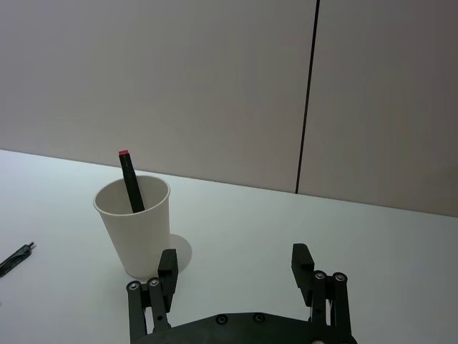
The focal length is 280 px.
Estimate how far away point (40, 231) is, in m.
0.451
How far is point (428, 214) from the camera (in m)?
0.462
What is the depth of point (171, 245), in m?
0.418
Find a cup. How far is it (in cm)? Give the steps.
Location: (137, 224)
Opposite edges: (111, 239), (168, 212)
Size in pixels = sqrt((168 - 111)^2 + (239 - 212)^2) = 63 px
Real size ≈ 7.2 cm
Depth = focal length * real size / size in pixels = 280 * 7.2 / 63 = 32.0 cm
